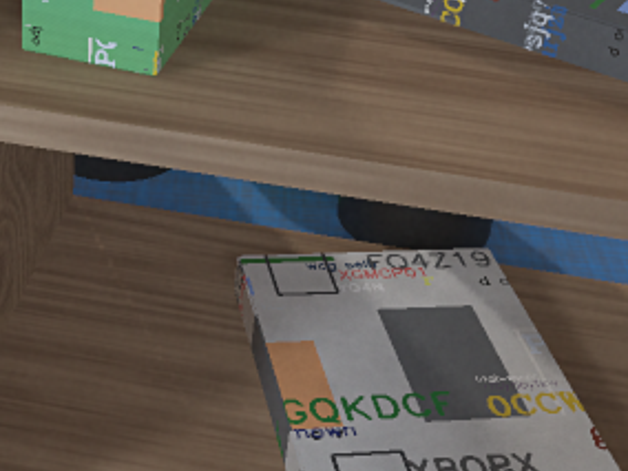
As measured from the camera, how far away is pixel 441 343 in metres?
0.606

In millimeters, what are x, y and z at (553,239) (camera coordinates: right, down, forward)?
(135, 2, 750)

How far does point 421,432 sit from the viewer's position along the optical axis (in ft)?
1.819

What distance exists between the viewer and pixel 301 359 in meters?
0.584

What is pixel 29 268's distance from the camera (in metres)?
0.635

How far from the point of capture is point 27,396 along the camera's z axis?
0.570 m

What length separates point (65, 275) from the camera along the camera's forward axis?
0.646 meters

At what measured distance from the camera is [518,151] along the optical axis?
0.368 meters

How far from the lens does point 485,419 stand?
22.31 inches

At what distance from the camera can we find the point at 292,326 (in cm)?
60.2
